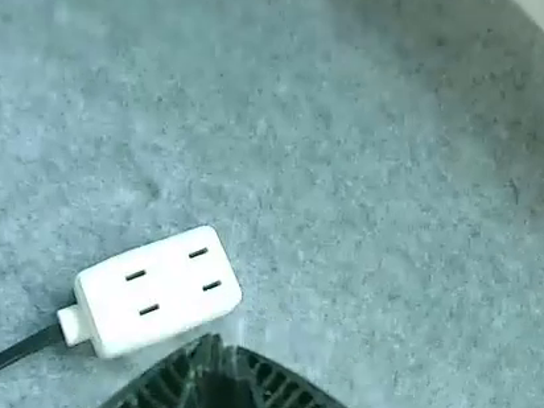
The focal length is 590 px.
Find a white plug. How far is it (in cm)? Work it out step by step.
Location: (149, 295)
Endpoints: (61, 328), (228, 264)
Span in the image = sqrt((228 - 61)^2 + (328 - 264)^2) = 179 px
Physical span ≈ 5.7 cm
Depth = focal length * physical span / span in the image = 590 * 5.7 / 179 = 18.8 cm
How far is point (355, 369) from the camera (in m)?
0.23
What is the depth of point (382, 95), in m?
0.28
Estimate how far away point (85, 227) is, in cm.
20.8
